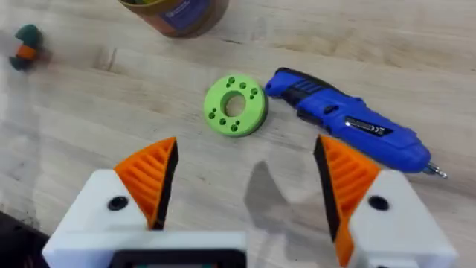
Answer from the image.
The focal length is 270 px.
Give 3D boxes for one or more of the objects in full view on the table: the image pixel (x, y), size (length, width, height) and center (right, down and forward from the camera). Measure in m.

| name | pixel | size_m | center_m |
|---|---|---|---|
| blue electric screwdriver | [347, 118] | [0.225, 0.051, 0.044] | [0.139, -0.012, 0.328] |
| green plastic ring | [216, 98] | [0.089, 0.085, 0.022] | [-0.001, -0.038, 0.386] |

